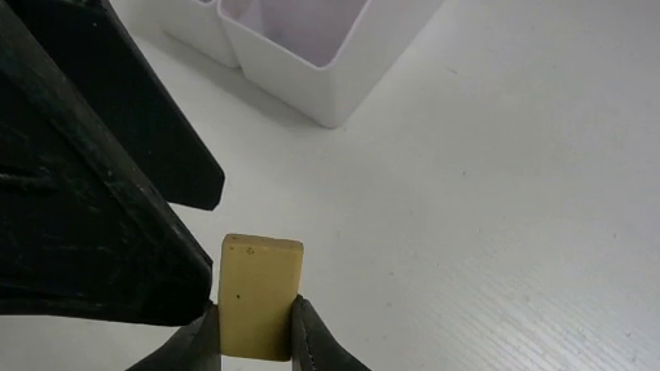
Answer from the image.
### Jaw opening for the tan eraser? (Unit: cm) Number only.
2.0

### Can you estimate how long the tan eraser is? (Unit: cm) Number only.
3.3

### Is the tan eraser or is the white organiser tray the farther one from the camera?
white organiser tray

